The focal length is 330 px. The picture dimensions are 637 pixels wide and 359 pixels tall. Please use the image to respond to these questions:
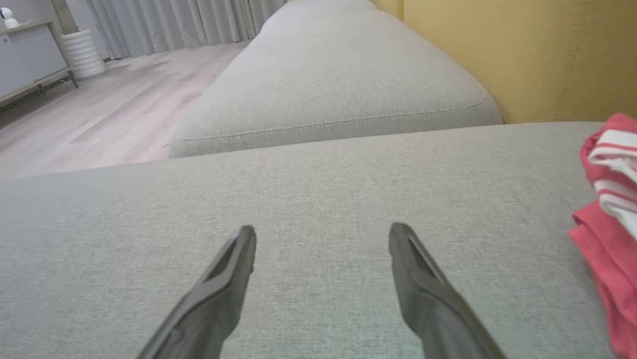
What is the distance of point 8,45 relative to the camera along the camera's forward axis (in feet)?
6.769

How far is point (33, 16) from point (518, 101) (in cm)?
357.2

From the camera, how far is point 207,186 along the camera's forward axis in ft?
0.978

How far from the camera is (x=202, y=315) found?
0.239ft

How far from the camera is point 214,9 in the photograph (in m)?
3.302

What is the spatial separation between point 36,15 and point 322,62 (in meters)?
3.257

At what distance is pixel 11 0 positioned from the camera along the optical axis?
249.4cm

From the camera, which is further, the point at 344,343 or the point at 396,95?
the point at 396,95

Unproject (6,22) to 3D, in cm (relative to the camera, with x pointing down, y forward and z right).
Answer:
(-105.5, 222.5, -209.4)

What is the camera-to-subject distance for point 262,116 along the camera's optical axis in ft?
1.775

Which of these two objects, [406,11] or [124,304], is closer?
[124,304]

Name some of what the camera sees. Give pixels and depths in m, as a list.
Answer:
- yellow sofa backrest [560, 26]: 0.437 m

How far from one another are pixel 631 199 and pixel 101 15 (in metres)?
4.262

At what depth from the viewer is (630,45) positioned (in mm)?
408

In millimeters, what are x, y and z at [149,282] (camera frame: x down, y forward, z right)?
(63, 199, -104)

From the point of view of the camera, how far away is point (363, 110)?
1.709ft

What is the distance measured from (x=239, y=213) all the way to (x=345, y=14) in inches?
46.64

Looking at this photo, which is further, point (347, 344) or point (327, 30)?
point (327, 30)
